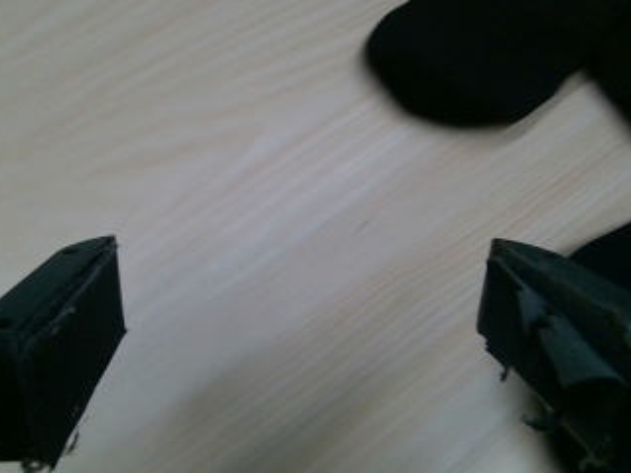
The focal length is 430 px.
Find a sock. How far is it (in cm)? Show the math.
Location: (472, 58)
Edge pixels: (369, 63), (584, 63)
Size in the image = 584 − 369 = 215 px
Real size ≈ 10.0 cm
Depth = focal length × real size / size in the image = 430 × 10.0 / 215 = 20.0 cm
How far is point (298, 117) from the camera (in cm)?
18.3
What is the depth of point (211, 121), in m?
0.182
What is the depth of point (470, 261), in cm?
15.0
